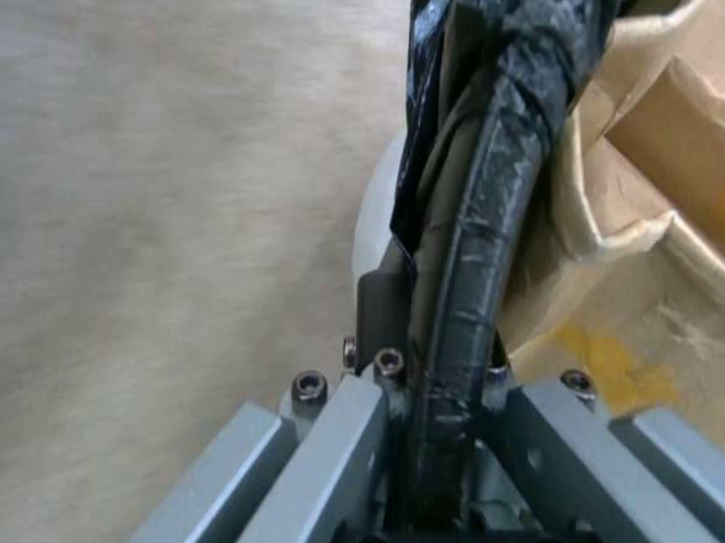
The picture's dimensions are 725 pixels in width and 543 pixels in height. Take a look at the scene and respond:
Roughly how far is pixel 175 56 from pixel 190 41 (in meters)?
0.016

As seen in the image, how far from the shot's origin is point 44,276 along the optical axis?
278mm

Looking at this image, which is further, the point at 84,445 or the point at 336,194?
the point at 336,194

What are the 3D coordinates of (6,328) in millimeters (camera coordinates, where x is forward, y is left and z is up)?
(267, 228, -27)

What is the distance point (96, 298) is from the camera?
28.8 centimetres

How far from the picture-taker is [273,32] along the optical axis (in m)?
0.369

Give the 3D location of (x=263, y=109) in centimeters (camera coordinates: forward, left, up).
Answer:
(35.5, 8.5, 10.6)

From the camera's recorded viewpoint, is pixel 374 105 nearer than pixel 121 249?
No

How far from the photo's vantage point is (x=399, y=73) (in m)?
0.416

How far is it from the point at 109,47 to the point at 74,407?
0.658 ft

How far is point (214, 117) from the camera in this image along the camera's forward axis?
0.338m

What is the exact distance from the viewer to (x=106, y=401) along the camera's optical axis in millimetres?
282

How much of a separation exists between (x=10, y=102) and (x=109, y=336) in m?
0.138

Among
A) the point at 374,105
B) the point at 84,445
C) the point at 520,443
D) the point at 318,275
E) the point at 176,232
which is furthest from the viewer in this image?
the point at 374,105

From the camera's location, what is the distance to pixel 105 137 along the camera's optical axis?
1.000ft

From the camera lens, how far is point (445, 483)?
86 millimetres

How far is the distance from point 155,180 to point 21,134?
0.276ft

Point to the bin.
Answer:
(684, 216)
